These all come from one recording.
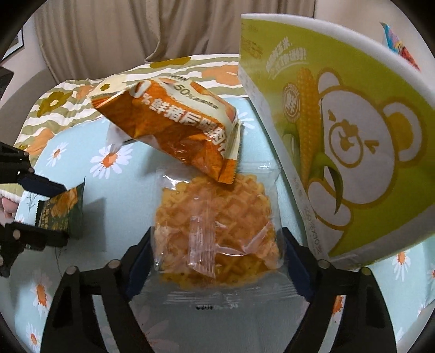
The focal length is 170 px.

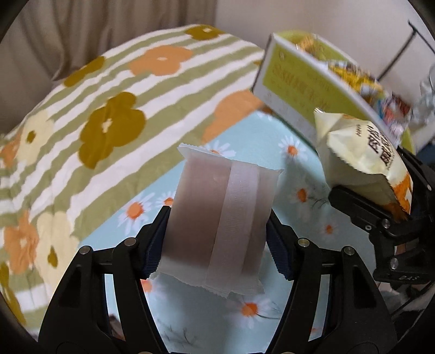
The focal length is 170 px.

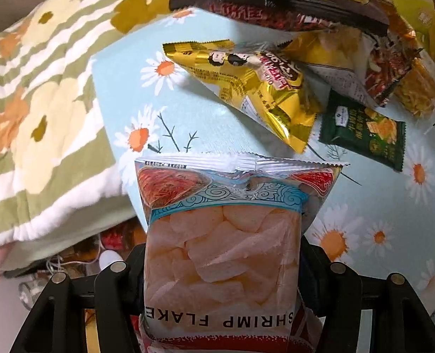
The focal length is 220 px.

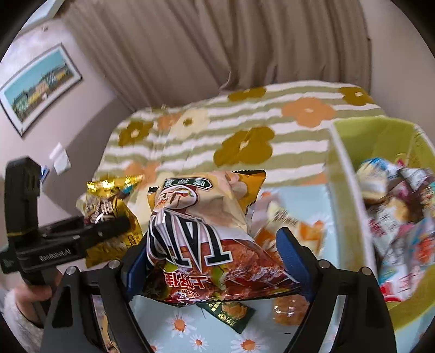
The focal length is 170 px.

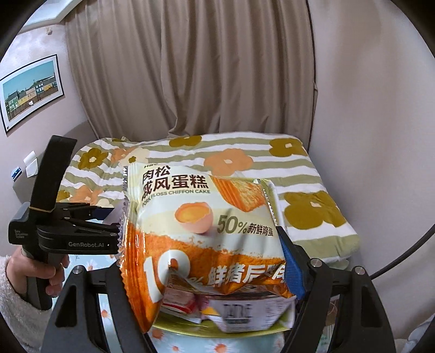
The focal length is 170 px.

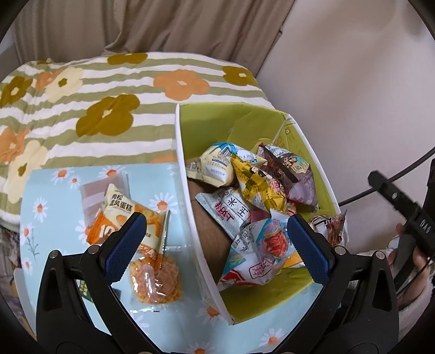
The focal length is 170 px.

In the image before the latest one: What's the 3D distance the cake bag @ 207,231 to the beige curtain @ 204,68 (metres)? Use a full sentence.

The distance separating the cake bag @ 207,231 and the beige curtain @ 204,68 is roughly 1.282 m.

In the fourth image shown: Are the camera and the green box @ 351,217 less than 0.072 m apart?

no

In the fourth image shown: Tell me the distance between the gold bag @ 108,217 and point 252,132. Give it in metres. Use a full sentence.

The real-world distance between the gold bag @ 108,217 and point 252,132 is approximately 0.707 m.

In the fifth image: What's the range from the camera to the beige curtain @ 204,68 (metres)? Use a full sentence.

The depth of the beige curtain @ 204,68 is 1.004 m.

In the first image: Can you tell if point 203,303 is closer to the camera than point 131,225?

yes

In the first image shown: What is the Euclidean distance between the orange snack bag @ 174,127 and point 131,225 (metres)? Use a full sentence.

A straight line from the orange snack bag @ 174,127 to point 131,225 would be 0.088 m long.

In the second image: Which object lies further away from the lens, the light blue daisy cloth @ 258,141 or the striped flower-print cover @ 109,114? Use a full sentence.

From the camera's viewpoint, the farther of the light blue daisy cloth @ 258,141 and the striped flower-print cover @ 109,114 is the striped flower-print cover.

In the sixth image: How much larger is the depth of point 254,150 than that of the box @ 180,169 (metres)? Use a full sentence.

Seen from the camera, point 254,150 lies further off than the box @ 180,169 by about 0.206 m.

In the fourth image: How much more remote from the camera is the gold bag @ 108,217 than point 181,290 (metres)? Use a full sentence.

Taking point 181,290 as the reference, the gold bag @ 108,217 is farther away by 0.060 m.

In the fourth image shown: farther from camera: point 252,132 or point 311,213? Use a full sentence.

Out of point 252,132 and point 311,213, the one further from the camera is point 252,132.

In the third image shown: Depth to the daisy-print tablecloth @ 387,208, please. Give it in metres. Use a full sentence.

The daisy-print tablecloth @ 387,208 has a depth from the camera of 0.152 m.

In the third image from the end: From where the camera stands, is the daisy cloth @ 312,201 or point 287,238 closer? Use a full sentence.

Comparing the daisy cloth @ 312,201 with point 287,238, the nearer to the camera is point 287,238.

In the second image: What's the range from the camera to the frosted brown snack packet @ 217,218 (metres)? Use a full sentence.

In camera coordinates, the frosted brown snack packet @ 217,218 has a depth of 0.094 m.

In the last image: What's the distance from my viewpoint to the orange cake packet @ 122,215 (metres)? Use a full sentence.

Seen from the camera, the orange cake packet @ 122,215 lies at a depth of 0.191 m.

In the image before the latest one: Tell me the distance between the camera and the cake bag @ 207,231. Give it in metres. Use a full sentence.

The camera depth at the cake bag @ 207,231 is 0.079 m.

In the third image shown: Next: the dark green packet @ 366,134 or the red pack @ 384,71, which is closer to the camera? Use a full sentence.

Looking at the dark green packet @ 366,134 and the red pack @ 384,71, the camera sits closer to the red pack.

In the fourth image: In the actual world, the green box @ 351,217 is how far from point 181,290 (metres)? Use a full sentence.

A string stretched from the green box @ 351,217 to point 181,290 would measure 0.195 m.

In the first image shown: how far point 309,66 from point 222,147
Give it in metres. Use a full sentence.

Taking depth into account, point 309,66 and point 222,147 are 0.078 m apart.

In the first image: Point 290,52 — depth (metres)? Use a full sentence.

From the lens, point 290,52 is about 0.077 m away.

